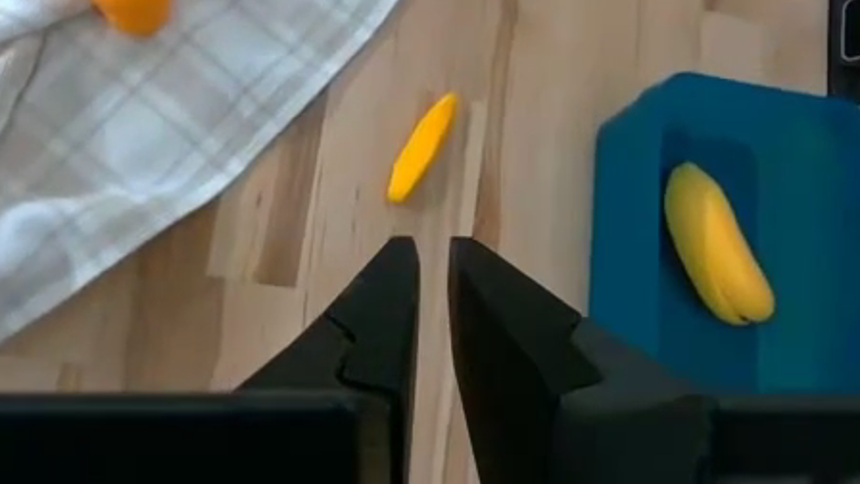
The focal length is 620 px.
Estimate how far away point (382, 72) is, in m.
0.336
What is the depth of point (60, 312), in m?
0.286
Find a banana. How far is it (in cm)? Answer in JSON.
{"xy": [709, 241], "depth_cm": 32.8}
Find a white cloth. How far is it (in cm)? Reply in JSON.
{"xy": [0, 139], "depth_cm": 28.1}
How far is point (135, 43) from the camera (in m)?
0.300
